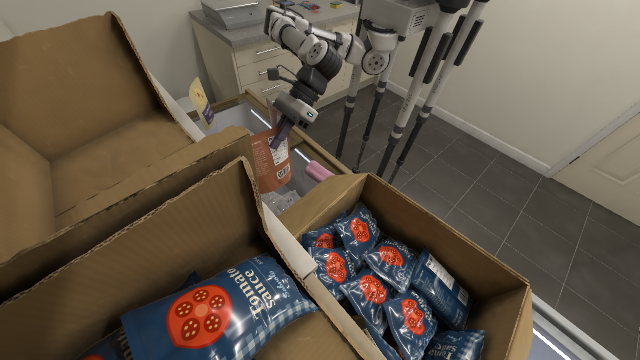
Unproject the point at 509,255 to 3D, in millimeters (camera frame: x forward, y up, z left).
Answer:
(1654, -545, -1368)

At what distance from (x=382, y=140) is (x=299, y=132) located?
4.999 ft

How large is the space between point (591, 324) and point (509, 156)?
1.477m

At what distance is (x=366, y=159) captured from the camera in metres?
2.151

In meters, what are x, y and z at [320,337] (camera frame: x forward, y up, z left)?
(0.318, -0.218, -0.001)

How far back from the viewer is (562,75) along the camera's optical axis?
179.1cm

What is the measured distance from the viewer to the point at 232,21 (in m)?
1.500

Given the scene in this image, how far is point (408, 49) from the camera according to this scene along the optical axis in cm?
255.6

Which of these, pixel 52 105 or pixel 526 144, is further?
pixel 526 144

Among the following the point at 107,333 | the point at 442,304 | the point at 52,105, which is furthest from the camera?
the point at 442,304

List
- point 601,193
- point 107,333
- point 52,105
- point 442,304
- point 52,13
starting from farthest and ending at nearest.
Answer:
1. point 601,193
2. point 52,13
3. point 442,304
4. point 52,105
5. point 107,333

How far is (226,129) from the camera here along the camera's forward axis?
0.247 meters

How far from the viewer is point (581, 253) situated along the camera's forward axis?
1707 millimetres

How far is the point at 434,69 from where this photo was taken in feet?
2.769

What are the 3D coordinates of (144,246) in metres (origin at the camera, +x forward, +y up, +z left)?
(0.231, -0.067, 0.177)

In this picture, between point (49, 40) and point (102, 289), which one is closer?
point (102, 289)

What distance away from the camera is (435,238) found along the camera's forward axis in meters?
0.590

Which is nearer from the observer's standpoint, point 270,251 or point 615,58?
point 270,251

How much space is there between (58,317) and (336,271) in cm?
41.4

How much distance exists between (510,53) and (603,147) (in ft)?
3.418

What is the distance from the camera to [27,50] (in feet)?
1.252

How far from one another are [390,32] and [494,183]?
1965 millimetres

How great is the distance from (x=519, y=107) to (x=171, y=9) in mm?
2952
